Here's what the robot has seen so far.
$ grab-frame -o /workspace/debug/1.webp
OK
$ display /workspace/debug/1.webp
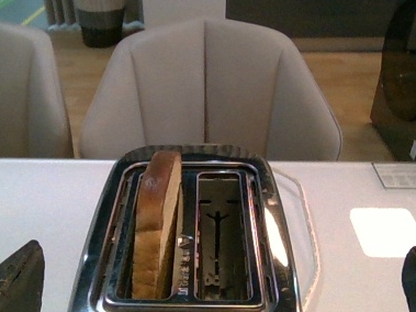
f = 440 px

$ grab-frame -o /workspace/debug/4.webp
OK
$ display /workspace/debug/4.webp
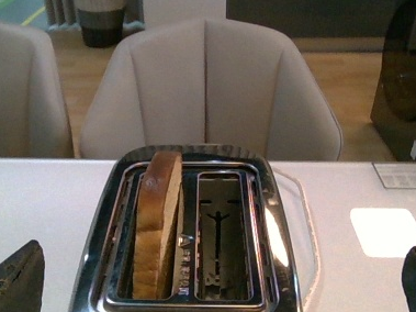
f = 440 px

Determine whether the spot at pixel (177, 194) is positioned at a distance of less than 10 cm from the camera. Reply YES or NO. NO
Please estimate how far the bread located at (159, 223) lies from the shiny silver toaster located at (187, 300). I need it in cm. 5.4 cm
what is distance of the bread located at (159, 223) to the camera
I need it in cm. 29.7 cm
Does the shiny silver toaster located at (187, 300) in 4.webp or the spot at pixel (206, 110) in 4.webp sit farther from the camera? the spot at pixel (206, 110) in 4.webp
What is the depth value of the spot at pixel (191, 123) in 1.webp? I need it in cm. 92.2 cm
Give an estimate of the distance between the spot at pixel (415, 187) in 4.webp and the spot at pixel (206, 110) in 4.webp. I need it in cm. 42.4 cm
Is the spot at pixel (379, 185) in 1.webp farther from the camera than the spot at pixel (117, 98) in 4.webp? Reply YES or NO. NO
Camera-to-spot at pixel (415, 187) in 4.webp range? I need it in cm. 71.7 cm
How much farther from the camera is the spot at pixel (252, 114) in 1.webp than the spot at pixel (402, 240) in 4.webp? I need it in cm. 29.9 cm
